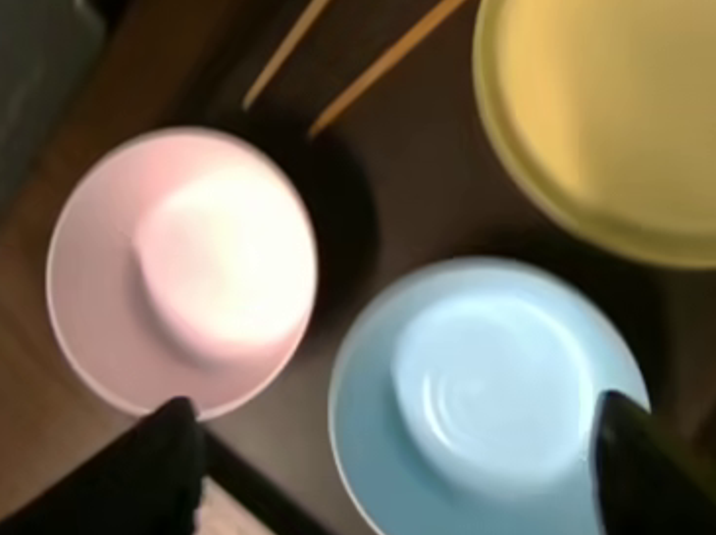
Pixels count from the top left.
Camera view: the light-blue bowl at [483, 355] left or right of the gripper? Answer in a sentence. To reach the light-blue bowl at [483, 355], the hand has to go right.
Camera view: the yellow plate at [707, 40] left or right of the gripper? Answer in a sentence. To reach the yellow plate at [707, 40], the hand has to go right.
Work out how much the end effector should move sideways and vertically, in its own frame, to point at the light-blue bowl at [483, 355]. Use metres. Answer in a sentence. Aligning the claw with the light-blue bowl at [483, 355] in the gripper's frame takes 0.043 metres to the right and 0.102 metres down.
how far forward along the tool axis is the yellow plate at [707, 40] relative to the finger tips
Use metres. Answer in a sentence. The along-axis distance from the fingertips to the yellow plate at [707, 40] works out to 0.223 metres.
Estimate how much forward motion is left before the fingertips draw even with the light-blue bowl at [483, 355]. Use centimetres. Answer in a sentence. In the pointing direction, the distance still to close between the jaws and the light-blue bowl at [483, 355] is 15.9 centimetres.
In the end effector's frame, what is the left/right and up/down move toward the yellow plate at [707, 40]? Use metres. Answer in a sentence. To line the gripper up with the yellow plate at [707, 40] in its own frame, it should move 0.145 metres to the right and 0.025 metres up.
